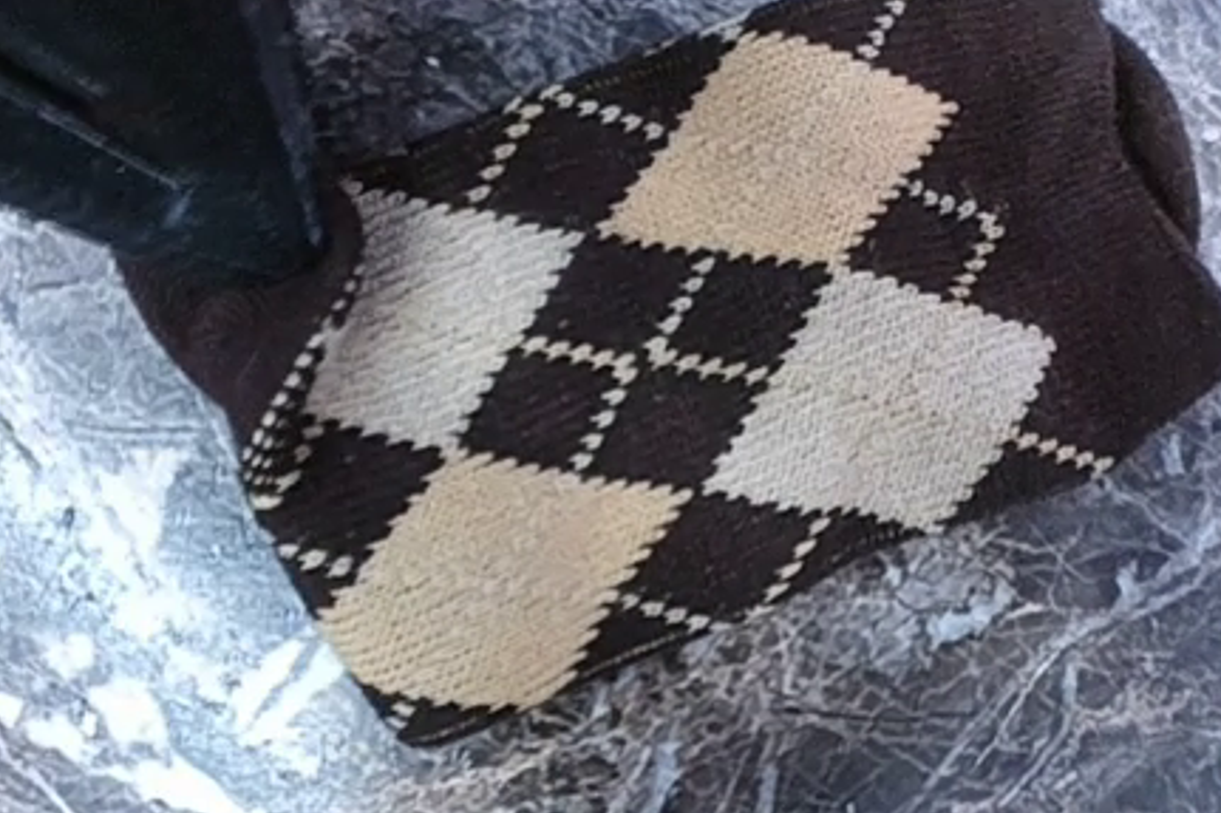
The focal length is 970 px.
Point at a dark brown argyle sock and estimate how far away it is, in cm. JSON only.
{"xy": [822, 281], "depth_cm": 12.4}
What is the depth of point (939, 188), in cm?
12.1
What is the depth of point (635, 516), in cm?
12.8
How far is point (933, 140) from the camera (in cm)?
12.0
